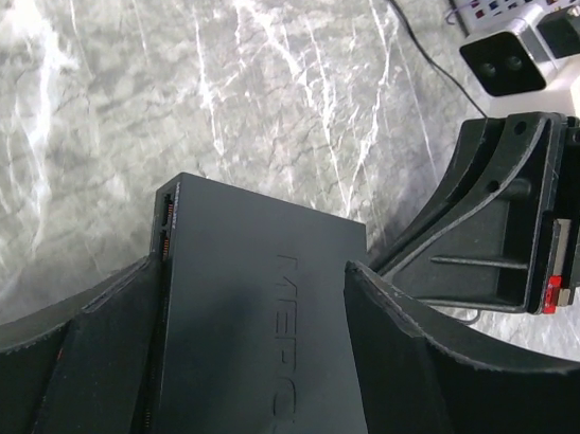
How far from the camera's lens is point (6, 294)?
0.421 feet

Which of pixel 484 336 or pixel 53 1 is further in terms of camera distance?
pixel 53 1

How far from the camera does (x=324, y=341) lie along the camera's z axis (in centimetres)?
17.4

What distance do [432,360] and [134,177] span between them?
0.439 feet

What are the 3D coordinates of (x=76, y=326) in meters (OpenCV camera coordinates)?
(-0.044, 0.023, 0.083)

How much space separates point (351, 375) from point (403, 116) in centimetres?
19.4

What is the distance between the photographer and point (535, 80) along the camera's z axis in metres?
0.229

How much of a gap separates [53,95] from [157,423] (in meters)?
0.123

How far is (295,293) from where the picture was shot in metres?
0.169

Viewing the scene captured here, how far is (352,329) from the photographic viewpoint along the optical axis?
136 mm

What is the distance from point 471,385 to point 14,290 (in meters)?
0.136

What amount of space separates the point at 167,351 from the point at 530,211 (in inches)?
7.25

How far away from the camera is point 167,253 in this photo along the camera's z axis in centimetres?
14.4

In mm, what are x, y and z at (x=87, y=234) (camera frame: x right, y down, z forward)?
(-74, 6, 148)

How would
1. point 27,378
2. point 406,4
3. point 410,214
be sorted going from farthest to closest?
1. point 406,4
2. point 410,214
3. point 27,378

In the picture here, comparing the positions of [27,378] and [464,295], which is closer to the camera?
[27,378]

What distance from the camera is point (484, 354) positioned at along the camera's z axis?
0.070 metres

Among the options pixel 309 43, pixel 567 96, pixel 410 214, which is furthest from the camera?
pixel 410 214

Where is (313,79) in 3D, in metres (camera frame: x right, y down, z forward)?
(0.014, -0.082, 0.250)

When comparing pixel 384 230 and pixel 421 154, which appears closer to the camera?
pixel 384 230

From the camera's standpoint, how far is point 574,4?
0.679ft

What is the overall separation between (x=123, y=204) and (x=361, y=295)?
0.097 metres

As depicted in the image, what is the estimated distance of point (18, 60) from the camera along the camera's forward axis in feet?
0.482
